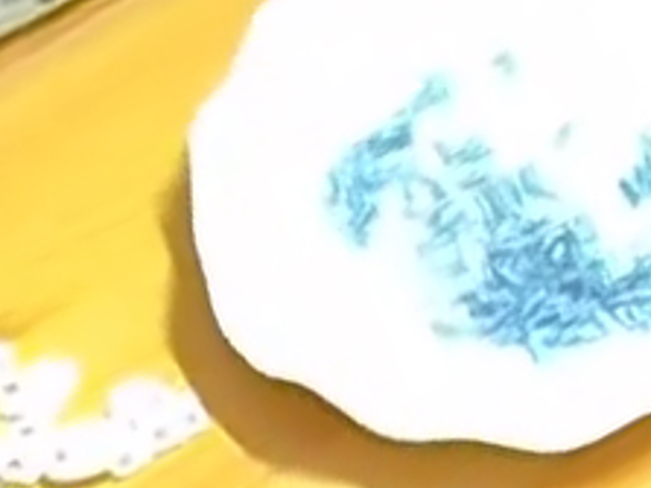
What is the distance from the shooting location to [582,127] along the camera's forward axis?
539mm

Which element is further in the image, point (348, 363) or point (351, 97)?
point (351, 97)

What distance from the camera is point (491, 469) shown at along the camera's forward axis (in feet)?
1.580

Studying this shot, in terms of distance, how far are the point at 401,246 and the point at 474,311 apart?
3.2 centimetres

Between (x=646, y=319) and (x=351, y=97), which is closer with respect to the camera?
(x=646, y=319)

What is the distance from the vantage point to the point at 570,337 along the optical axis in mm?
499

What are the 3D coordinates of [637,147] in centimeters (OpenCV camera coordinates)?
(9.5, -3.0, 53.2)

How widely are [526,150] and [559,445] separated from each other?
106 mm

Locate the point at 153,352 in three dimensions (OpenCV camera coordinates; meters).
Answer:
(-0.049, 0.031, 0.519)

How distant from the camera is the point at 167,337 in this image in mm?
522

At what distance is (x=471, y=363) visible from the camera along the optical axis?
1.631 ft

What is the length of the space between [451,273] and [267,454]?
75 millimetres

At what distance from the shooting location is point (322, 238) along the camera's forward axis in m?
0.526

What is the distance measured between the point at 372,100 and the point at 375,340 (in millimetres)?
86

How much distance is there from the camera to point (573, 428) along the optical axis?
0.474m

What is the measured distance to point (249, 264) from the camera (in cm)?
51.4

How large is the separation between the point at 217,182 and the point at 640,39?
0.459 feet

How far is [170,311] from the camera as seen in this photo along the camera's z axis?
0.525m

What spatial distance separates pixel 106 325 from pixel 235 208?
0.051 m

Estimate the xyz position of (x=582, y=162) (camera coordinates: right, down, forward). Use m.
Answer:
(0.078, -0.025, 0.533)
